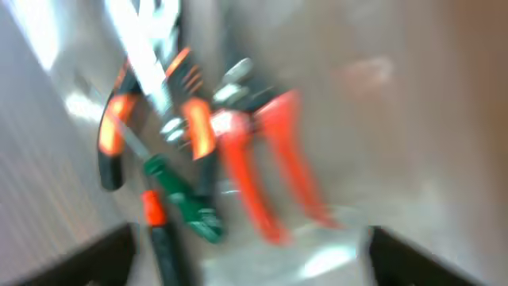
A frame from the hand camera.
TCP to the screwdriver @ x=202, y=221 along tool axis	67 millimeters
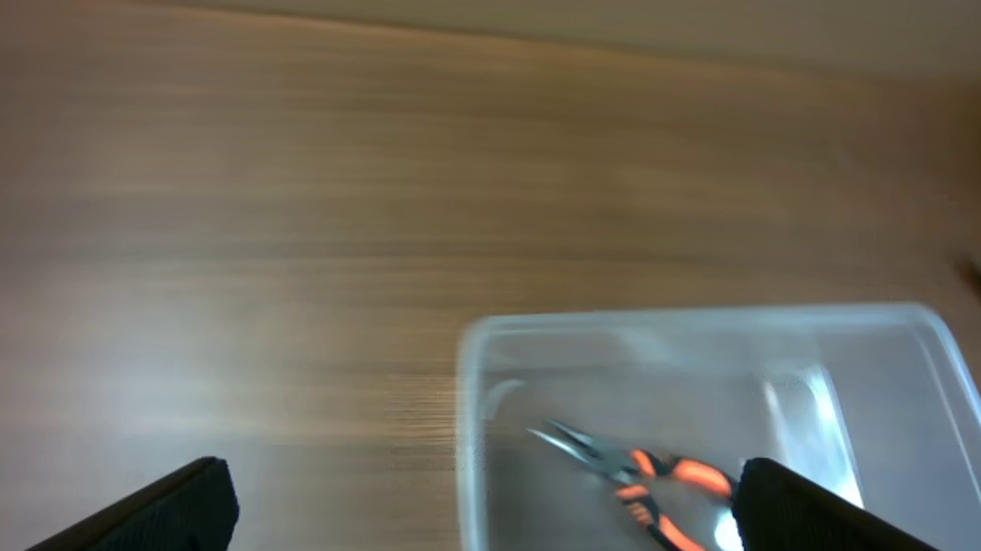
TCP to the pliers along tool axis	218 millimeters
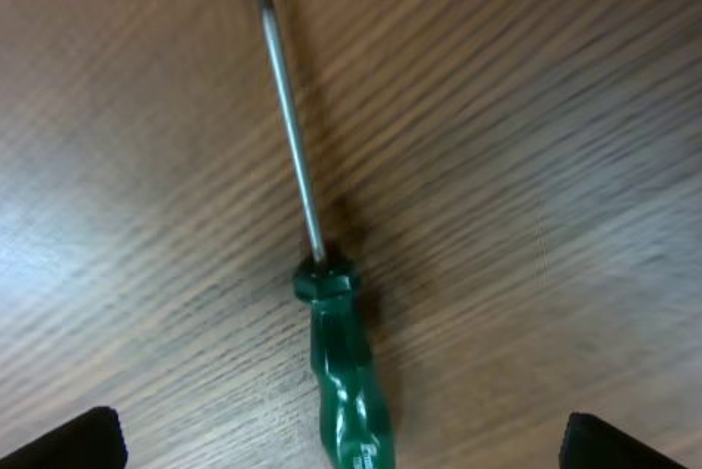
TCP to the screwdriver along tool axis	19 millimeters
